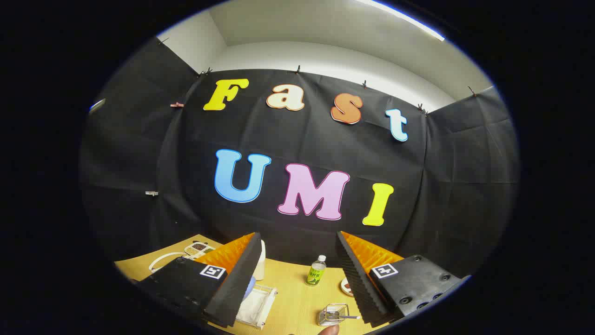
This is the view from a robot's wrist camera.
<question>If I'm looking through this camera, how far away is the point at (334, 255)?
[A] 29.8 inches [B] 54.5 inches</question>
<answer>A</answer>
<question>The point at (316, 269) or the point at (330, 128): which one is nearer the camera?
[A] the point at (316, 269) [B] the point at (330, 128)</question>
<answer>A</answer>
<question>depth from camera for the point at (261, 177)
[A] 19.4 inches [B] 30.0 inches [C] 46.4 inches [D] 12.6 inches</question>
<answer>B</answer>
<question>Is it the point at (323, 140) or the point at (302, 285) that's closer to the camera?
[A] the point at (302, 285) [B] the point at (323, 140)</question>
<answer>A</answer>
